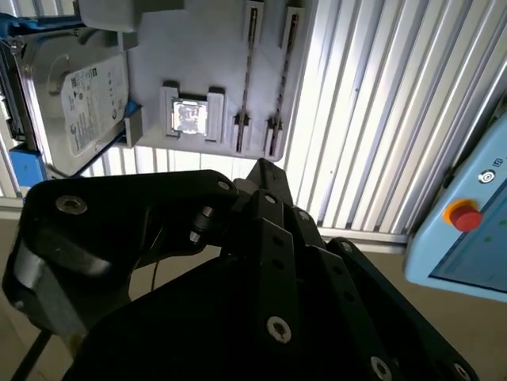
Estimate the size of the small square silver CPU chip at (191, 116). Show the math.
Actual size ≈ 3.7 cm
Opposite edges: (172, 115), (207, 117)
Apparent size = √((207 - 172)² + (117 - 115)²) = 35 px
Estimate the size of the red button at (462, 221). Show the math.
Actual size ≈ 2.8 cm
Opposite edges: (456, 228), (474, 209)
Apparent size = √((474 - 456)² + (228 - 209)²) = 26 px
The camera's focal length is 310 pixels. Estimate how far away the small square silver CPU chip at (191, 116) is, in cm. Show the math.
Distance from the camera = focal length · actual size / apparent size = 310 · 3.7 / 35 = 32.8 cm
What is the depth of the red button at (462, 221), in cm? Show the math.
Distance from the camera = focal length · actual size / apparent size = 310 · 2.8 / 26 = 33.4 cm
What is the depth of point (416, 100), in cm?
33.2
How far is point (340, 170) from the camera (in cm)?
37.9
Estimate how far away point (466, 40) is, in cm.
30.1
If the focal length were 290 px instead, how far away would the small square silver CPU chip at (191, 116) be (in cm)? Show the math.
Distance from the camera = focal length · actual size / apparent size = 290 · 3.7 / 35 = 30.7 cm
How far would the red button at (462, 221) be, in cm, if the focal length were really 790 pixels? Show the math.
Distance from the camera = focal length · actual size / apparent size = 790 · 2.8 / 26 = 85.1 cm
